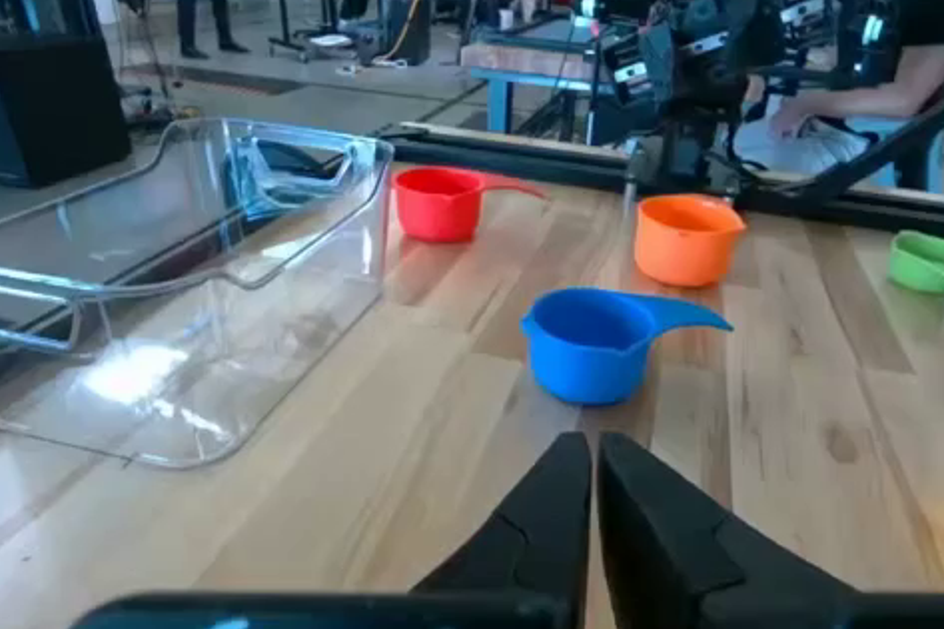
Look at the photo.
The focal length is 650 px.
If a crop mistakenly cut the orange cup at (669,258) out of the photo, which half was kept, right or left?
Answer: left
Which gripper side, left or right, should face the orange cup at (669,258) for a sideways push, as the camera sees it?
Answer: right
